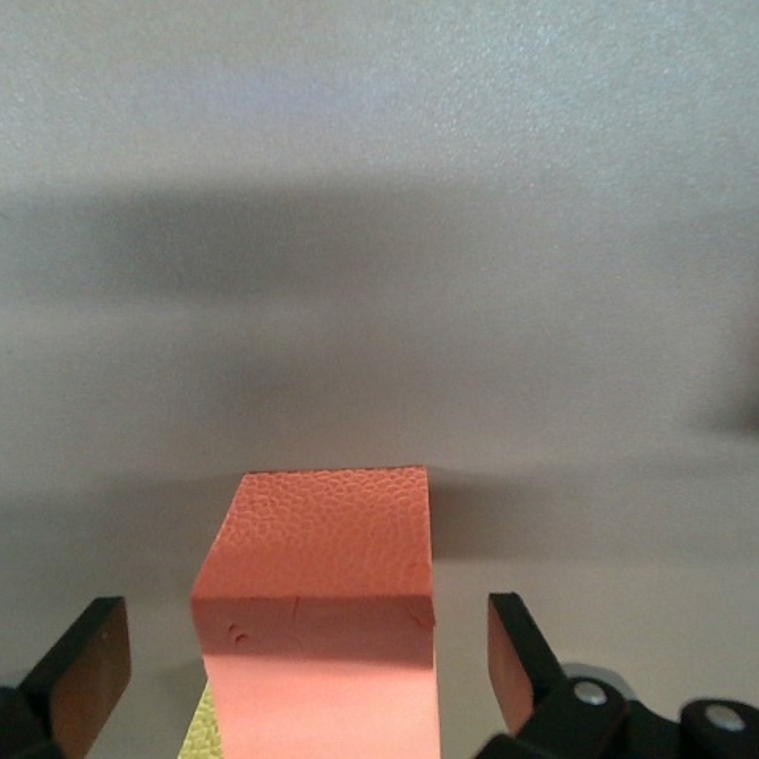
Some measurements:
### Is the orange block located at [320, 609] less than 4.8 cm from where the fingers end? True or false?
True

